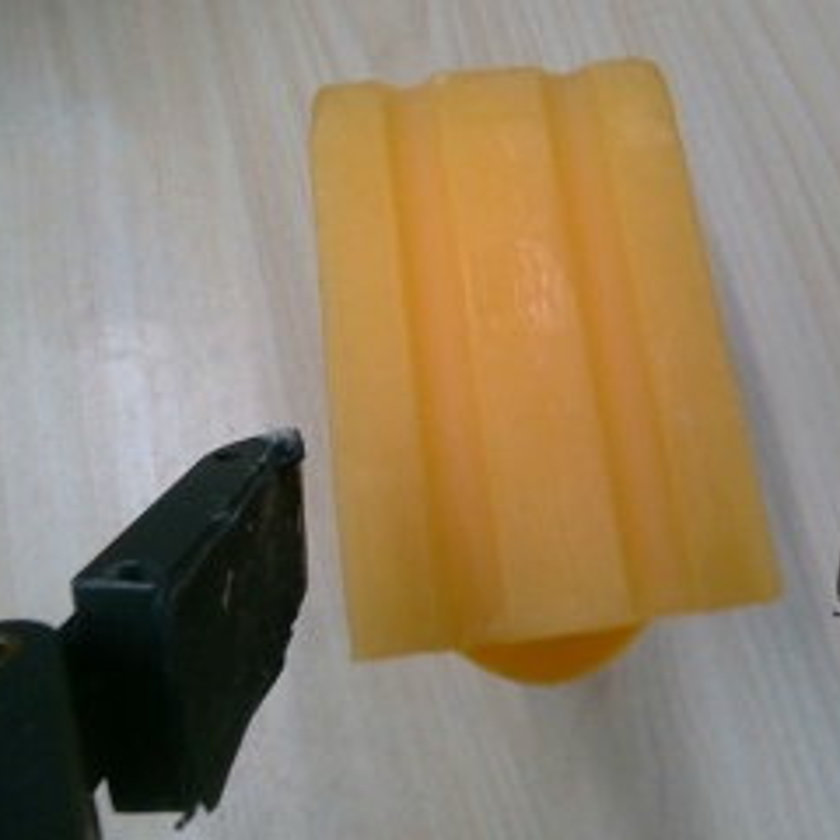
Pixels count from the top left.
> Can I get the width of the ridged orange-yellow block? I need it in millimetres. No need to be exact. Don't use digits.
Seventy millimetres
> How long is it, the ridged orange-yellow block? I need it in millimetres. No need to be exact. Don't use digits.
One hundred nineteen millimetres
